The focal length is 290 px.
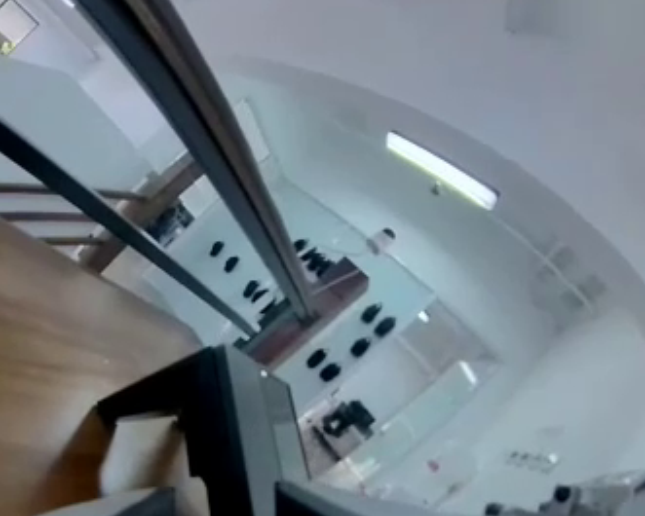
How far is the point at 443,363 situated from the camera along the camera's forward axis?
3.686m

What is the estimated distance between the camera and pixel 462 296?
3418mm

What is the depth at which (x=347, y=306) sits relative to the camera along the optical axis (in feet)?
4.726

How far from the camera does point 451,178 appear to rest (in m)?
3.032

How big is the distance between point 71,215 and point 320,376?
9.504 feet

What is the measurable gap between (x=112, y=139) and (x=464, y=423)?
12.400 ft

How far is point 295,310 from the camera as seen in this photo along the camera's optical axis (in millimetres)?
1101

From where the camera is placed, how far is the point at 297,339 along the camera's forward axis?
128.2 cm

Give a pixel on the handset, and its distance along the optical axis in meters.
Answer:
[234,489], 0.095 meters

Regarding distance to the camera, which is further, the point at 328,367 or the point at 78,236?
the point at 328,367

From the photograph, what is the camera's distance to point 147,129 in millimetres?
2727

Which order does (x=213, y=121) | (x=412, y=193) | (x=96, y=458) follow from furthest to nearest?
(x=412, y=193) → (x=213, y=121) → (x=96, y=458)

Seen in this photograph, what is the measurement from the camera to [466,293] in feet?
11.243

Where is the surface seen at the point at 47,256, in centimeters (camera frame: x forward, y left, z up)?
(21.9, 27.1, 2.1)

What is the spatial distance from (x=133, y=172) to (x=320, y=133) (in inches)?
114.79

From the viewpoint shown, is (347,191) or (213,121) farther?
(347,191)

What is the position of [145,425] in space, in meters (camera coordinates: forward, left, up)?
(0.175, 0.134, -0.130)

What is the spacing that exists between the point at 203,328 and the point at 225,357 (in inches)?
142.07
